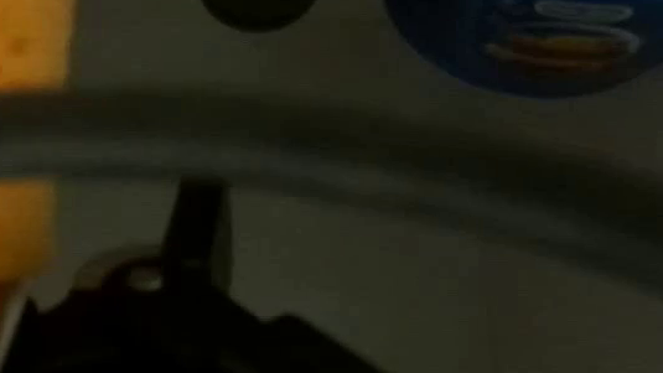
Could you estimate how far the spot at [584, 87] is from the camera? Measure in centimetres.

Estimated at 20.7 centimetres.

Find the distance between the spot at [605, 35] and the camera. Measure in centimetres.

Its depth is about 17.7 centimetres.

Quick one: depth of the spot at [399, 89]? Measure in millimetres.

I'd say 239 millimetres.

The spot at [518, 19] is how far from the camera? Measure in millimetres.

177 millimetres from the camera.

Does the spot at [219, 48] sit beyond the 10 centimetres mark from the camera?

Yes.

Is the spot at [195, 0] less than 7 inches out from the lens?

No.

